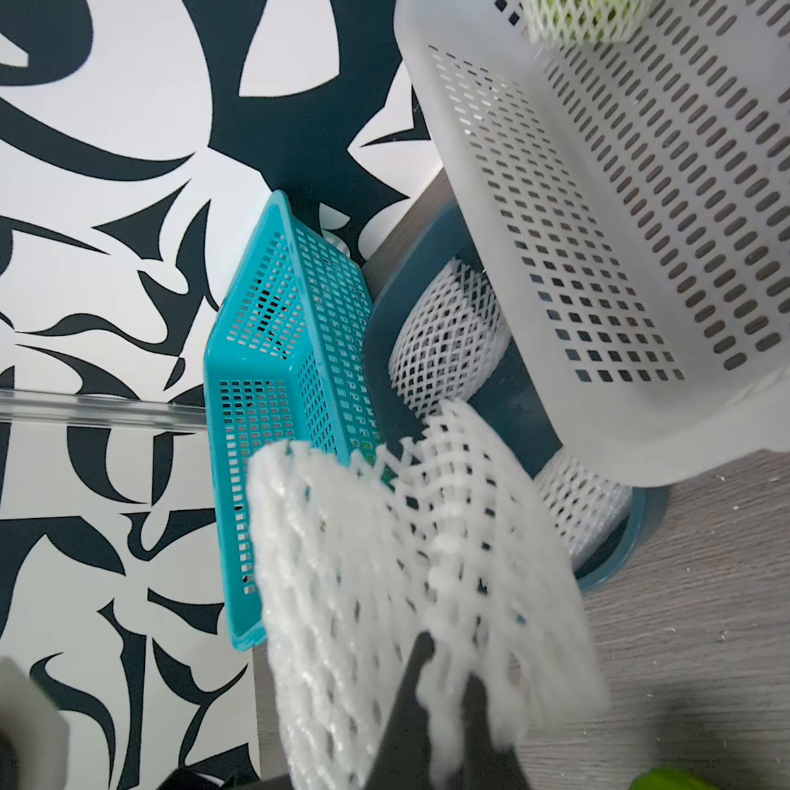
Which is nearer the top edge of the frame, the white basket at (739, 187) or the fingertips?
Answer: The white basket at (739, 187) is nearer the top of the frame than the fingertips.
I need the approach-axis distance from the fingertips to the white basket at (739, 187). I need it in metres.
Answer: Looks like 0.185 m.
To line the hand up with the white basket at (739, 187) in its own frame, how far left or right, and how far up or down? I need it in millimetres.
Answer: You'd move 145 mm right and 77 mm up.
